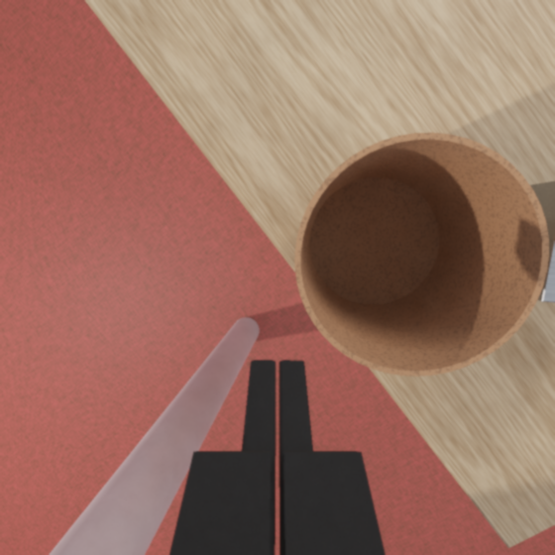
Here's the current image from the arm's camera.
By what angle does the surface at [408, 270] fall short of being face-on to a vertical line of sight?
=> 0 degrees
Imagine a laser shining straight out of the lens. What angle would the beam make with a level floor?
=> 79 degrees
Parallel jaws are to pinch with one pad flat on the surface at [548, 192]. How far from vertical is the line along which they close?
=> 90 degrees
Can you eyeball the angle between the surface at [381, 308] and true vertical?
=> 2 degrees
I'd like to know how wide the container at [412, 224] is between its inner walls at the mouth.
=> 10.4 cm
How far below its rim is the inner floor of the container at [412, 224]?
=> 13.0 cm
